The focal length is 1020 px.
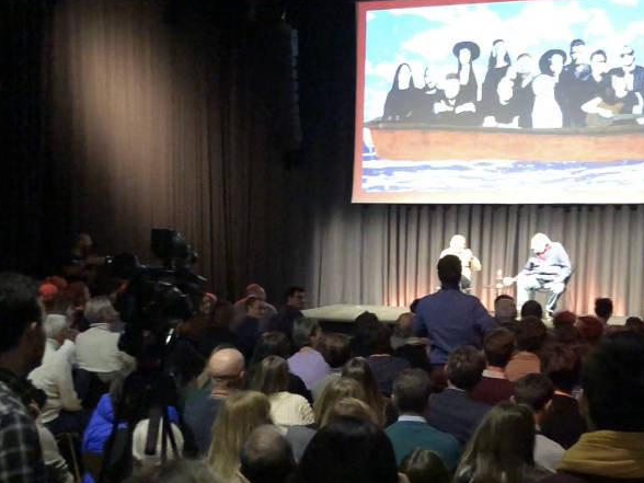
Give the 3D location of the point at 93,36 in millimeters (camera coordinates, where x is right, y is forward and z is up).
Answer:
(-2566, 11361, 2303)

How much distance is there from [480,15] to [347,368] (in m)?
9.23

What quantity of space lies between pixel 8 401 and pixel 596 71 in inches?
423

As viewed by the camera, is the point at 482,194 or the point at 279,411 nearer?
the point at 279,411

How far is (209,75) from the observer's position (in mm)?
13064

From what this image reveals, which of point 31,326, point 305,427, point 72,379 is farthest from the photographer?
point 72,379

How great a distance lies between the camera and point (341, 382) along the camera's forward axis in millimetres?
3620

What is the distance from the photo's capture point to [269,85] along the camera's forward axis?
544 inches

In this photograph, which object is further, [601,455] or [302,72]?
[302,72]

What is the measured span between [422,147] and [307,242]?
2.50m

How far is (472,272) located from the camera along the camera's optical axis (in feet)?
42.4

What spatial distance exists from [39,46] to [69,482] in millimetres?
8534

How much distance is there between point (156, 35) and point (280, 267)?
3690 millimetres

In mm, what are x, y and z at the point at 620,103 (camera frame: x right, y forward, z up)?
(3458, 11703, 1599)

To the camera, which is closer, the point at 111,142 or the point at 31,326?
the point at 31,326

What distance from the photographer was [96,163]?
450 inches

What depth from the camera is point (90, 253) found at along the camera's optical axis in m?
10.6

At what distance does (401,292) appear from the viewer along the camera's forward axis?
13.9 m

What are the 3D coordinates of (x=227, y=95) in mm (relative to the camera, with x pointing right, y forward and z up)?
(-1251, 13369, 1925)

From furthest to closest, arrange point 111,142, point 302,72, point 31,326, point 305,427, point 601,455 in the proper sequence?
point 302,72 → point 111,142 → point 305,427 → point 31,326 → point 601,455

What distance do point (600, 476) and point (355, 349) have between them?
4.28 meters

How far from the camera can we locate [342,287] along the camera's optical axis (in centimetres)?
1422

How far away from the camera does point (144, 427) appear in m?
3.45
